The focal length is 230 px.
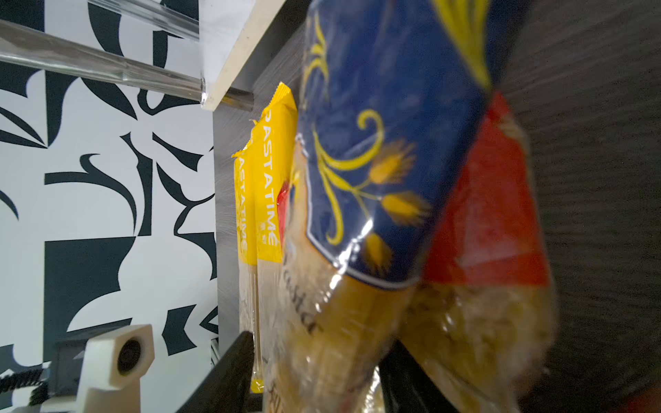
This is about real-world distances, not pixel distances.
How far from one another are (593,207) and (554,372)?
0.190ft

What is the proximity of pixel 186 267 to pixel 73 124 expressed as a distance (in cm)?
35.0

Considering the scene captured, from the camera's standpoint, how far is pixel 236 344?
8.4cm

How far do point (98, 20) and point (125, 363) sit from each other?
0.661 metres

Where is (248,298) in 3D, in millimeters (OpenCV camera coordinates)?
(-88, 105, 291)

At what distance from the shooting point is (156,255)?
0.533m

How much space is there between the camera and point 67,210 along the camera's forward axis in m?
0.453

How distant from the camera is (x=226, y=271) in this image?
0.462m

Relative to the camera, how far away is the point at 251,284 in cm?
27.9

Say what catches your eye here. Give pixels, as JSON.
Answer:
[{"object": "dark-blue-ended spaghetti pack", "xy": [375, 161]}]

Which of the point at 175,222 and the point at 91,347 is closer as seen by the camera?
the point at 91,347

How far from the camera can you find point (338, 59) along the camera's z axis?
0.064m

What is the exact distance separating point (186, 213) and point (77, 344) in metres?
0.470

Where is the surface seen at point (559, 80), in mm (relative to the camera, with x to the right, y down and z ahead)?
(86, -43, 83)

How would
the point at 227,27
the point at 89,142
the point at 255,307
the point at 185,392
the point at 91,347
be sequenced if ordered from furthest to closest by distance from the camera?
the point at 185,392, the point at 89,142, the point at 255,307, the point at 227,27, the point at 91,347

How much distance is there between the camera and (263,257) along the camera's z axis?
24.3cm

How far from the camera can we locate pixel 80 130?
0.467 meters

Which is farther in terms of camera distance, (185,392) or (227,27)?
(185,392)
